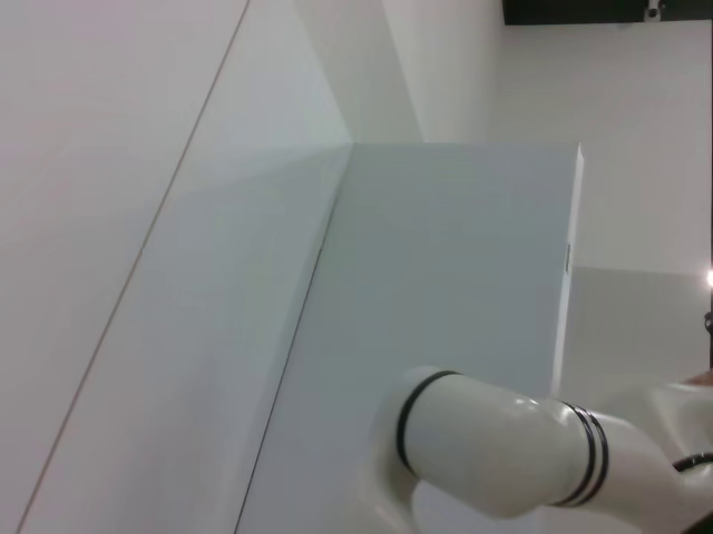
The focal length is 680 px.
Please determine how far apart the surface at <607, 157> and the surface at <78, 102> are.
Options: 78.7 in | 22.8 in | 42.3 in | 12.2 in
78.7 in
Please determine how far apart the surface at <26, 166> and the surface at <185, 391> are.
Options: 3.4 in | 13.1 in | 25.7 in | 6.7 in
13.1 in
Please determine how far apart the surface at <349, 443> and the surface at <203, 223> are.
Options: 25.8 in | 14.6 in | 80.7 in | 45.6 in
14.6 in
How far is the surface at <185, 391> from me, looking through this camera?
Options: 68.1 in | 148.8 in | 31.1 in | 14.3 in
31.1 in
Who's closer to the camera, the surface at <427, 48> or the surface at <26, 166>?
Options: the surface at <26, 166> | the surface at <427, 48>
the surface at <26, 166>
If you measured from the camera, would the surface at <203, 223> or the surface at <349, 443> be closer?
Options: the surface at <203, 223> | the surface at <349, 443>
the surface at <203, 223>
Report the depth value at the surface at <78, 102>.
Options: 23.8 in | 43.1 in
23.8 in
Give the depth of the surface at <607, 157> relative to the camera.
Options: 89.0 in | 170.1 in
89.0 in
